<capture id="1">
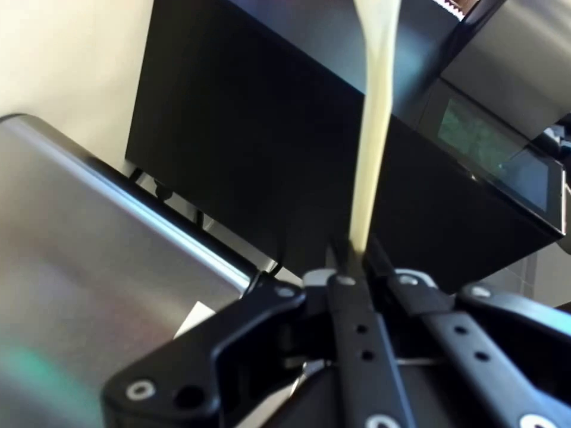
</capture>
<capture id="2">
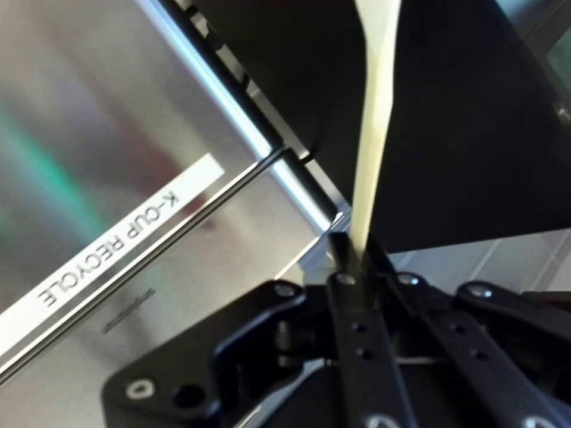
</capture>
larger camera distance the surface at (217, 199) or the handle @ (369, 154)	The surface at (217, 199).
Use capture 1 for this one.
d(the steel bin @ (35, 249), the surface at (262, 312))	14.9 centimeters.
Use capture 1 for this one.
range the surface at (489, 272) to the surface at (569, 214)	10.3 centimeters.
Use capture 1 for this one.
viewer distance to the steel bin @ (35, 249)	20.5 centimeters.
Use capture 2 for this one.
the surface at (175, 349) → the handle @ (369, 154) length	7.4 centimeters.
